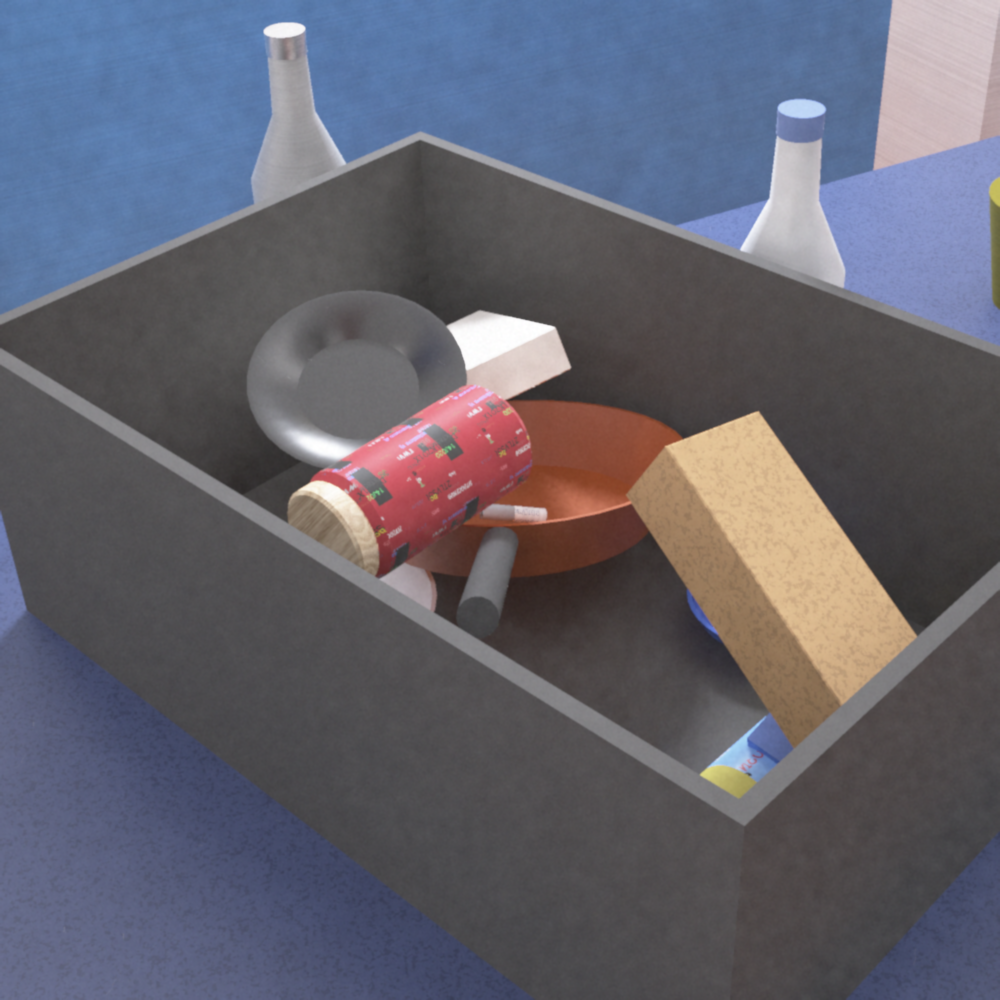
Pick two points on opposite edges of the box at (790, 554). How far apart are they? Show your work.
True size ~ 8.7 cm
Endpoints: (705, 614), (836, 522)
Size in the image = sqrt((836 - 705)**2 + (614 - 522)**2) = 160 px
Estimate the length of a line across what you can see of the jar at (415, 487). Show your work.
True size ~ 6.8 cm
Endpoints: (381, 435), (446, 534)
Size in the image = sqrt((446 - 381)**2 + (534 - 435)**2) = 118 px
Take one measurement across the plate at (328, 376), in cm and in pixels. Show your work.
True size ~ 13.8 cm
Endpoints: (256, 419), (434, 315)
Size in the image = sqrt((434 - 256)**2 + (419 - 315)**2) = 206 px
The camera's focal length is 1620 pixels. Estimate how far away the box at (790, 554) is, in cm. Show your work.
Distance from the camera = focal length * true size / size in the image = 1620 * 8.7 / 160 = 88.1 cm
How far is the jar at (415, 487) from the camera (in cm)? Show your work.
Distance from the camera = focal length * true size / size in the image = 1620 * 6.8 / 118 = 93.4 cm
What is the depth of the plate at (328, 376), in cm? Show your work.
Distance from the camera = focal length * true size / size in the image = 1620 * 13.8 / 206 = 108.5 cm
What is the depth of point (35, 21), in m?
1.383
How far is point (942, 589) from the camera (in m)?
1.048
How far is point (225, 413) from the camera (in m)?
1.174
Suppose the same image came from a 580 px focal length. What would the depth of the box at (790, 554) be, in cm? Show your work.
Distance from the camera = focal length * true size / size in the image = 580 * 8.7 / 160 = 31.5 cm
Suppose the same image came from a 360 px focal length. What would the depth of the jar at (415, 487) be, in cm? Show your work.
Distance from the camera = focal length * true size / size in the image = 360 * 6.8 / 118 = 20.7 cm
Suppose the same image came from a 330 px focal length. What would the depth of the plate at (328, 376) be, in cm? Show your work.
Distance from the camera = focal length * true size / size in the image = 330 * 13.8 / 206 = 22.1 cm
